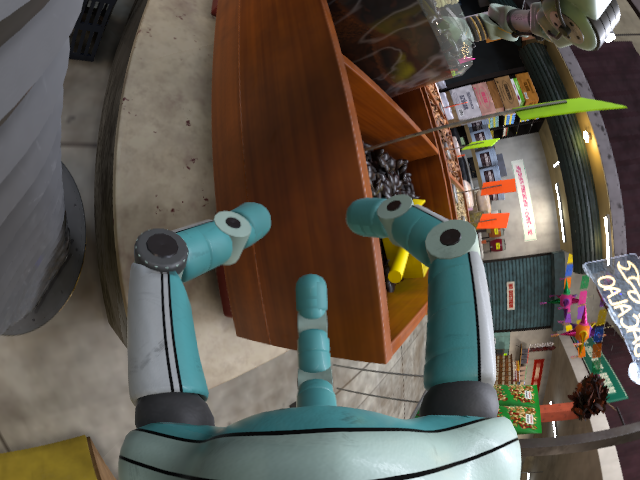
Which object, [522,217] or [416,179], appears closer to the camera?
[416,179]

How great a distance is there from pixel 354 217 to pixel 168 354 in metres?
0.09

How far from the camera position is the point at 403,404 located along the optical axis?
9.118ft

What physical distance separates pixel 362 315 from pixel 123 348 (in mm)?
1021

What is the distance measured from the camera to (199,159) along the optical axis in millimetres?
390

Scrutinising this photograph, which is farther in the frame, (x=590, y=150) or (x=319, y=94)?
(x=590, y=150)

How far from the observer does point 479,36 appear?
354mm

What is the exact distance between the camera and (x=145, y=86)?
0.31m

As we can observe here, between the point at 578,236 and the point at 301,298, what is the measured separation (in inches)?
155.47

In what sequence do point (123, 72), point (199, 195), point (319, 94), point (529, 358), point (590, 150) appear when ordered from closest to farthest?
point (319, 94), point (199, 195), point (123, 72), point (590, 150), point (529, 358)

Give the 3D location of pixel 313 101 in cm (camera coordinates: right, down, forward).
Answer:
(-0.6, -12.6, 21.6)

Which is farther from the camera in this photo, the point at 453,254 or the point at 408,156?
the point at 408,156

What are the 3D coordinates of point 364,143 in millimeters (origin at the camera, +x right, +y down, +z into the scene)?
(74, -160, 411)

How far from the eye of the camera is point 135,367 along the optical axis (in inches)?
1.70

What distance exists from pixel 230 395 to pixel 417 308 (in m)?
1.19

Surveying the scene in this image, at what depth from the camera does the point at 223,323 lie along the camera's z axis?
39.1 centimetres

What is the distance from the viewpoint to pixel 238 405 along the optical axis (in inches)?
43.47

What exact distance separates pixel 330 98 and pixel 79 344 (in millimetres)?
1086

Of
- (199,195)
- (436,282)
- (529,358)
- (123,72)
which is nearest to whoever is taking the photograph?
(436,282)

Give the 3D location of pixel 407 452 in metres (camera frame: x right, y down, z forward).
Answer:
(0.011, 0.026, 0.023)

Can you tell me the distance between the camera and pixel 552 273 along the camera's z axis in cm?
430.9

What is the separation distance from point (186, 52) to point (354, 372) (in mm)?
2227

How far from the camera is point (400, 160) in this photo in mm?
516
